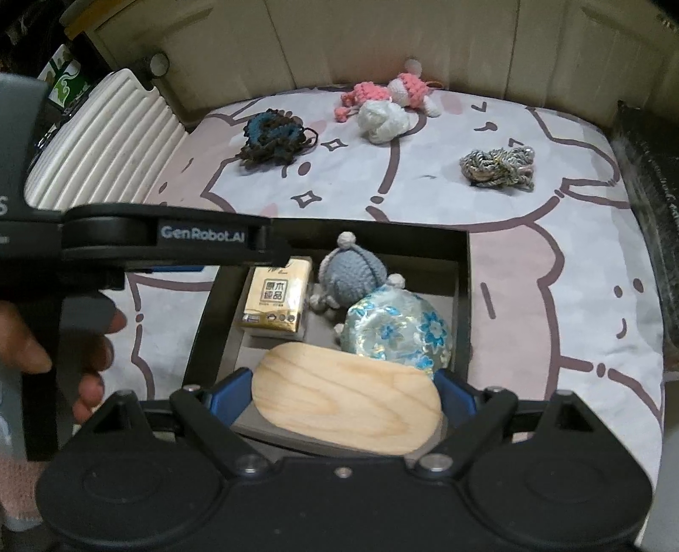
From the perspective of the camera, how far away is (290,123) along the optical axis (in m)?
0.35

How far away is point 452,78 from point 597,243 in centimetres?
31.5

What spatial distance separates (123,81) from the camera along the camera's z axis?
31.5 cm

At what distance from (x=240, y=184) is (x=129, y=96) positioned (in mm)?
271

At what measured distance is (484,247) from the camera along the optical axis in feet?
0.96

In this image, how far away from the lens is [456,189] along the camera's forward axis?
0.33 metres

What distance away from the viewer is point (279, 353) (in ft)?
0.43

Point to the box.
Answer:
(462, 297)

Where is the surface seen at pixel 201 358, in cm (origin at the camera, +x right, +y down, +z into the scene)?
(-11.3, 5.0, 22.6)

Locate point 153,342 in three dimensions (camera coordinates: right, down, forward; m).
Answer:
(-0.218, 0.055, 0.309)

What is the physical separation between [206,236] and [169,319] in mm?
261

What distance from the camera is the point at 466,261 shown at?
8.67 inches

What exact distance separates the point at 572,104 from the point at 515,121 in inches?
4.99

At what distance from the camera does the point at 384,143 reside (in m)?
0.37

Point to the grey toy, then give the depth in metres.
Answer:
(352,278), 0.242 metres

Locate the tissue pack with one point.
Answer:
[277,299]

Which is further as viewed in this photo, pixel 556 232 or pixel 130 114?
pixel 130 114

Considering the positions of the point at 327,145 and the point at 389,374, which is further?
the point at 327,145

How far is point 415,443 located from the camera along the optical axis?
0.358 feet

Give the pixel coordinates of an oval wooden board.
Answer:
(348, 401)

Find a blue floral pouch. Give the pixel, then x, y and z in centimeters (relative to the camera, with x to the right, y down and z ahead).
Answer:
[399,333], at (3.9, 2.9, 22.9)

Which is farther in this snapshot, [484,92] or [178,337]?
[484,92]
